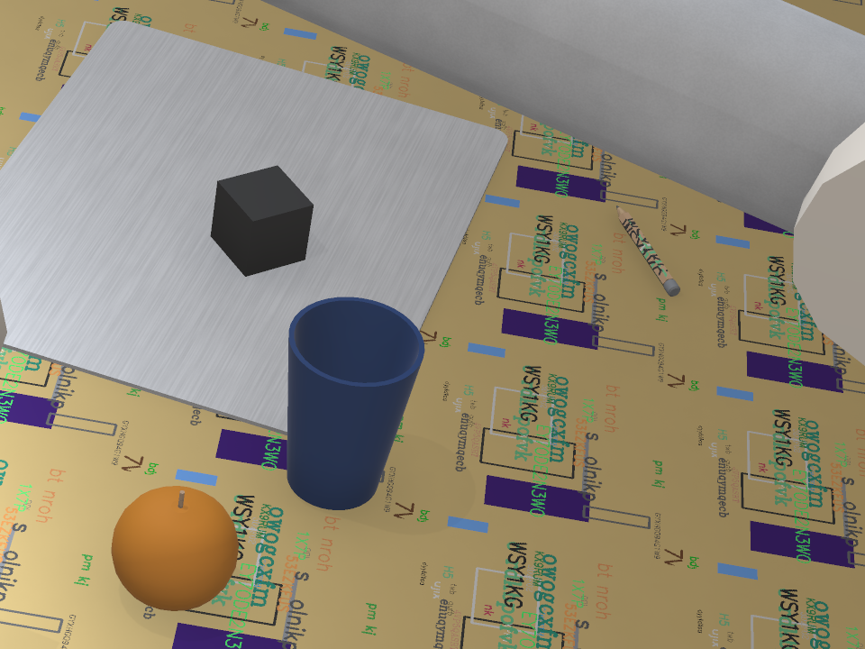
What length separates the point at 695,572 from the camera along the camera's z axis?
1.363 meters

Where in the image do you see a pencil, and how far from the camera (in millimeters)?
[648, 252], 1566 millimeters

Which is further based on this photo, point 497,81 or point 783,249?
point 783,249

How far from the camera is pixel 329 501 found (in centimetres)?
134.7

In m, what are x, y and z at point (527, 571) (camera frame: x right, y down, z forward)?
(0.051, 0.133, 1.343)

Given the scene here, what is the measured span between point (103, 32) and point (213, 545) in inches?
20.97

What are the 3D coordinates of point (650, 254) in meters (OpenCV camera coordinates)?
(0.136, -0.044, 1.565)

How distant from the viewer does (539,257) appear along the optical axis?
1.558 metres

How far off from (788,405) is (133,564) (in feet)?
1.437

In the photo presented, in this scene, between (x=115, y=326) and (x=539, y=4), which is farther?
(x=115, y=326)

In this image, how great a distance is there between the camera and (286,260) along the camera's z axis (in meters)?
1.505

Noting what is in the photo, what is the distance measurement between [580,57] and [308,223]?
661 millimetres

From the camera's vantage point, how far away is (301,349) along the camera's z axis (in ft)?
4.365

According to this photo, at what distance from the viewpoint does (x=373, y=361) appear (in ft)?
4.434

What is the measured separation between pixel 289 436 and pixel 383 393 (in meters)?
0.075

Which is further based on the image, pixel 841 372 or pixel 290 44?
pixel 290 44

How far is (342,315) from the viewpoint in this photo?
1338 mm

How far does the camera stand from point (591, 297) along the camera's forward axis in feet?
5.036
